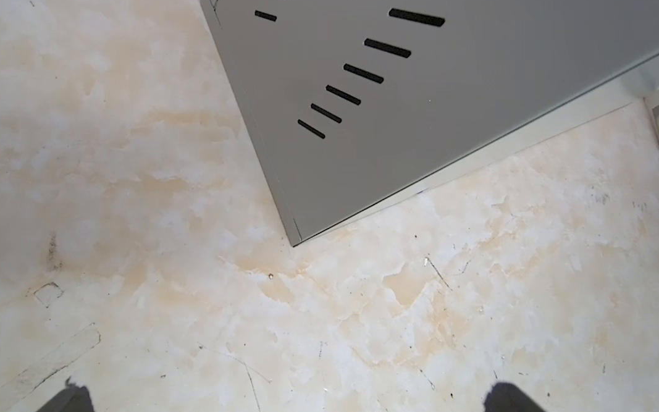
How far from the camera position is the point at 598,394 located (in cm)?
42.7

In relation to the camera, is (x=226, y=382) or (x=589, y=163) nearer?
(x=226, y=382)

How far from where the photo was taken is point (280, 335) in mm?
300

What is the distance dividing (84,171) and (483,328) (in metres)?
0.343

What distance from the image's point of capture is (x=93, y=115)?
0.273 metres

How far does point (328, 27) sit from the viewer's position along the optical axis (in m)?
0.209

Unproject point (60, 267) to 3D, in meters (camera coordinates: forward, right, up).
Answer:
(0.244, -0.168, -0.035)

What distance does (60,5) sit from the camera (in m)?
0.280

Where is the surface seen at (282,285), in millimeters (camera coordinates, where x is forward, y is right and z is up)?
(309, -36, -53)

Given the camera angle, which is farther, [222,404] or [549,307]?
[549,307]

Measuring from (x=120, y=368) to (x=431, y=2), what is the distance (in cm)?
25.1

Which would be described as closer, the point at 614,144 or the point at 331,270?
the point at 331,270

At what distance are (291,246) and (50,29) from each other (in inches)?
9.10

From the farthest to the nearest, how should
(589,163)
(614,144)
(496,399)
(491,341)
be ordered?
(614,144) → (589,163) → (491,341) → (496,399)

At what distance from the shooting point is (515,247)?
429 millimetres

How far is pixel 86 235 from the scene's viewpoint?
0.837 ft

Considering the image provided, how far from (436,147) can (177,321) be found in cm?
19.5

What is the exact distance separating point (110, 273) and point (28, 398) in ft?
0.244

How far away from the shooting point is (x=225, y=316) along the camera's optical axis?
0.285m

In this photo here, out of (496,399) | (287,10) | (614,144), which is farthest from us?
(614,144)

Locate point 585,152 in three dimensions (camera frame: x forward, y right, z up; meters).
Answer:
(0.523, 0.297, 0.061)

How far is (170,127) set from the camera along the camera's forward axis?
0.976 feet

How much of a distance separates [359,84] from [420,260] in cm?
20.5
